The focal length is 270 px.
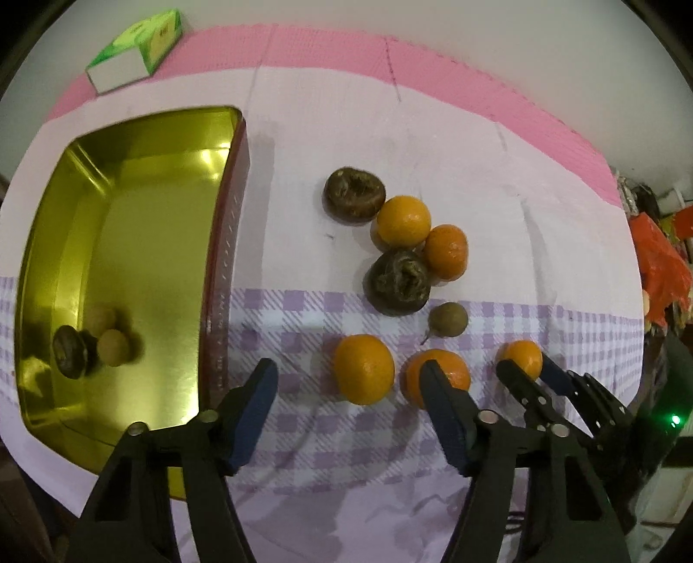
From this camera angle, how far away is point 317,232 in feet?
0.58

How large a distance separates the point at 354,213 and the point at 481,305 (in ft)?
0.40

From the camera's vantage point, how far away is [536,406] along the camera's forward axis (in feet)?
0.42

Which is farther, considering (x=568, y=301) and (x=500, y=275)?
(x=568, y=301)

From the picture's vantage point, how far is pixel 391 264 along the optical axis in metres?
0.16

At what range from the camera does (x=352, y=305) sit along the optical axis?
171mm

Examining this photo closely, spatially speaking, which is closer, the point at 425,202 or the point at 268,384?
the point at 268,384

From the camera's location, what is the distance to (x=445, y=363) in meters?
0.15

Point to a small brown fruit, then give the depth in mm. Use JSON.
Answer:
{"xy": [449, 319], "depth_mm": 164}

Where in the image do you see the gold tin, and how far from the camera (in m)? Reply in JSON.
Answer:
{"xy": [151, 242], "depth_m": 0.149}

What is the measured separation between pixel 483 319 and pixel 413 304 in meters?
0.07

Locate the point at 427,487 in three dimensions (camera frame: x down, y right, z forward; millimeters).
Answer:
(150, 62, 158)

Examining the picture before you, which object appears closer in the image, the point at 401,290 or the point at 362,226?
the point at 401,290

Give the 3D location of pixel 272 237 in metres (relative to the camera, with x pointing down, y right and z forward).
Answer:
(-0.037, -0.049, 0.169)

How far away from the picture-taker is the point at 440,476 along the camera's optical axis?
161mm

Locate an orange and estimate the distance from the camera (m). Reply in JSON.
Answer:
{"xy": [364, 368], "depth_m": 0.135}

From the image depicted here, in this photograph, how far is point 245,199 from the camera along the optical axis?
0.17 metres

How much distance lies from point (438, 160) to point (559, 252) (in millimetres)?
179

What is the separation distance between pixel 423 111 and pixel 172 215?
25.8cm

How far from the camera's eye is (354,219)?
0.17 m
